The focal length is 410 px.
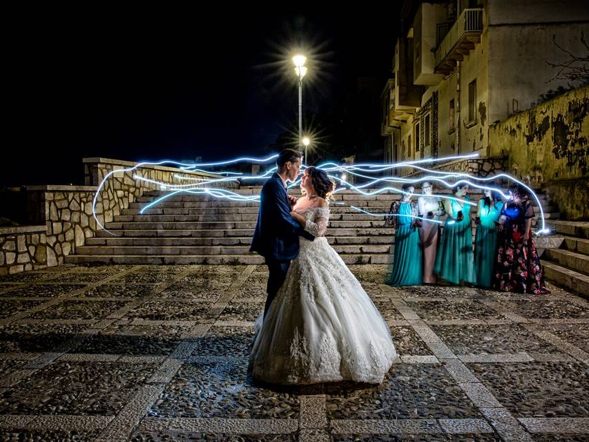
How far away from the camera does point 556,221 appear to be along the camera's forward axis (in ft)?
30.0

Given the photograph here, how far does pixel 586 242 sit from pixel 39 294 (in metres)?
9.10

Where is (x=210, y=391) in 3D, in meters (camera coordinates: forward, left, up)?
(3.07, 0.62, -1.26)

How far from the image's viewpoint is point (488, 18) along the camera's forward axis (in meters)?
13.0

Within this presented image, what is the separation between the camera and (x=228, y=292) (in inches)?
252

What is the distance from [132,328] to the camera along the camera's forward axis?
4.63 meters

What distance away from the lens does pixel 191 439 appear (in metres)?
2.45

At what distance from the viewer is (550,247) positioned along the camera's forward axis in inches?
317

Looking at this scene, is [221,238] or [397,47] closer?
[221,238]

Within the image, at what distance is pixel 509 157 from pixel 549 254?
17.7ft

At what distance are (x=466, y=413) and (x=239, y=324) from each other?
2696 mm

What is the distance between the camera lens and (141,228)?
422 inches

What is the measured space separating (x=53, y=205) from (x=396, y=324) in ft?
27.0

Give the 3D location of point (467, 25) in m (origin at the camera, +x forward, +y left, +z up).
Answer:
(13.37, -5.63, 6.33)

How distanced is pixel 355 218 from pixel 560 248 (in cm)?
456

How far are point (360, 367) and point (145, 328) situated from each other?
271 cm

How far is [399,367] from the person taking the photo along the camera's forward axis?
3.47 meters

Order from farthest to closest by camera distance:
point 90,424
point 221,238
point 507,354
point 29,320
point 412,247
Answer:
point 221,238, point 412,247, point 29,320, point 507,354, point 90,424

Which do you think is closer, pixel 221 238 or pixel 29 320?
pixel 29 320

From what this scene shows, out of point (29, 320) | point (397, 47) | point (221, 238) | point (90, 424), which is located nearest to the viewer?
point (90, 424)

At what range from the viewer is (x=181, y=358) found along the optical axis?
3721 millimetres

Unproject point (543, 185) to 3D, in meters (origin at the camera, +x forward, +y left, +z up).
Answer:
(10.87, -6.59, 0.94)
